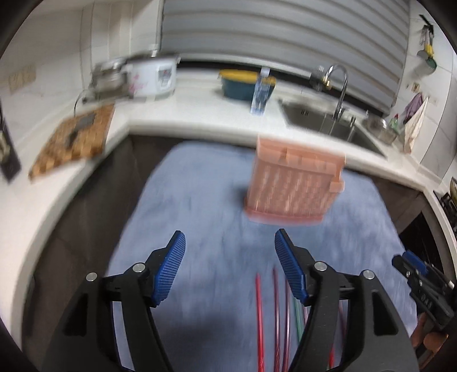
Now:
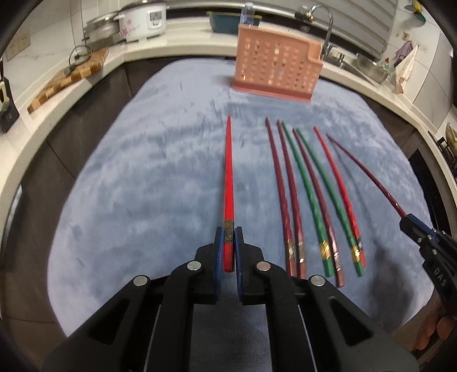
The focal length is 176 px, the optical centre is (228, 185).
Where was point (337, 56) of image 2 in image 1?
[348, 119]
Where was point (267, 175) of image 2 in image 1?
[268, 334]
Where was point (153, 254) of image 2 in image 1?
out of view
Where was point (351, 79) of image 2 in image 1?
[362, 160]
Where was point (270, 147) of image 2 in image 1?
[275, 305]
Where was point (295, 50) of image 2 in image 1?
[315, 182]
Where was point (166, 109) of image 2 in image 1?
hidden
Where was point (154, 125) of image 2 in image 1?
hidden
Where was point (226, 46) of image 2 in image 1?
[238, 132]
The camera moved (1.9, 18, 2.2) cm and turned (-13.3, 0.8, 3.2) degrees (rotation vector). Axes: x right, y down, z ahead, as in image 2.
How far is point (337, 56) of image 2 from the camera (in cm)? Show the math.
Same point in image 1: (348, 119)
Lens distortion: too large to triangulate
Depth by eye: about 75.3 cm
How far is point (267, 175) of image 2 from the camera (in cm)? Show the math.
Same point in image 1: (268, 334)
Lens distortion: too large to triangulate
Depth by eye: about 21.1 cm
